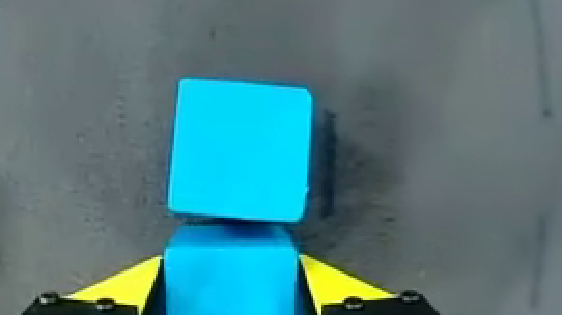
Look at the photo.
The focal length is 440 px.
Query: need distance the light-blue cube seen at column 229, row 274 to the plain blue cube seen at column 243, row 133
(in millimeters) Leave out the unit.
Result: 31
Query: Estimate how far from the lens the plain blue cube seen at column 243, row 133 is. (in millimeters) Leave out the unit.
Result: 93
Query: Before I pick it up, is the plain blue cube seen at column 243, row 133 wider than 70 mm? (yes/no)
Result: no
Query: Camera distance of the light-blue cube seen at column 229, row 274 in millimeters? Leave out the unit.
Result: 89
